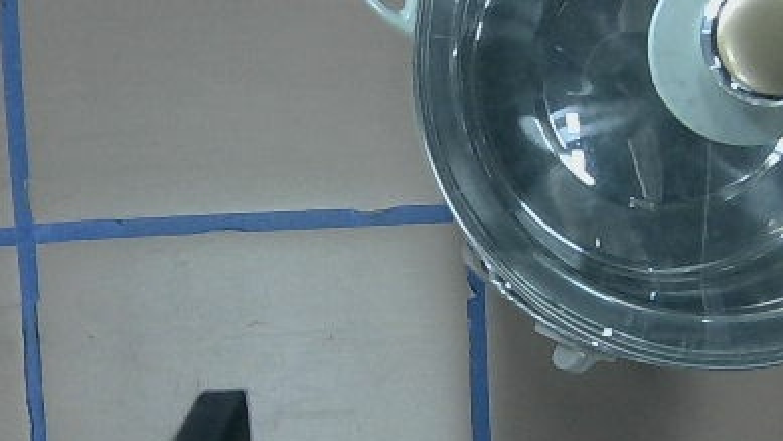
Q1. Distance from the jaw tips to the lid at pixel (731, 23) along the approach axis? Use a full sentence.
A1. Counting only the direction the gripper points, the lid at pixel (731, 23) is ahead of the jaw tips by 6.2 in.

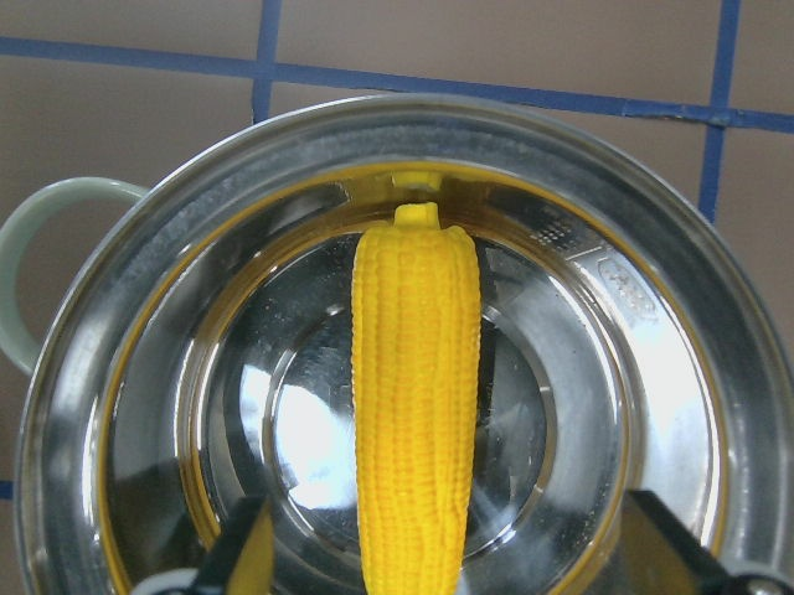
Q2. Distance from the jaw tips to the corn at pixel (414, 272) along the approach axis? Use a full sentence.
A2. Counting only the direction the gripper points, the corn at pixel (414, 272) is ahead of the jaw tips by 2.0 in.

